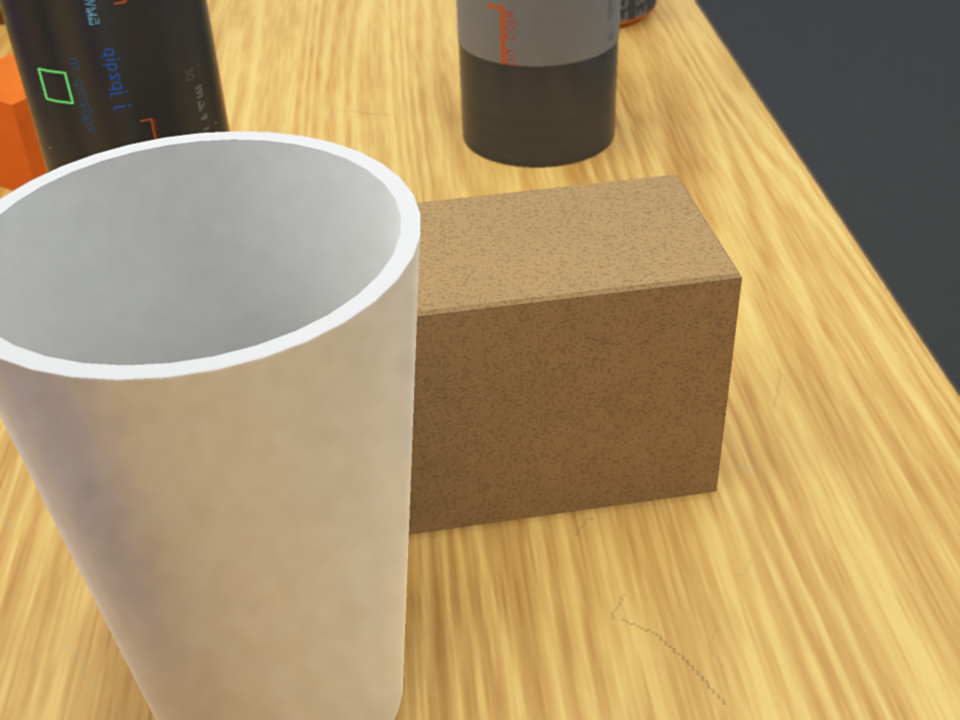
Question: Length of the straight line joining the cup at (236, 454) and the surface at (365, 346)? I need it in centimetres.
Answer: 2.4 centimetres

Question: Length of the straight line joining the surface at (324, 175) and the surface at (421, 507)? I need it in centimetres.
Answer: 10.1 centimetres

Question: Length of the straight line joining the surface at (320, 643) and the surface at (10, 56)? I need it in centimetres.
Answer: 32.7 centimetres

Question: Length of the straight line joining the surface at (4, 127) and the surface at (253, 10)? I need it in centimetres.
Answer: 19.5 centimetres

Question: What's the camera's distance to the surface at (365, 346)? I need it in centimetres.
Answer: 17.0 centimetres

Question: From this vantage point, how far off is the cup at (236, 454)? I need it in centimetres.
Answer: 16.6 centimetres

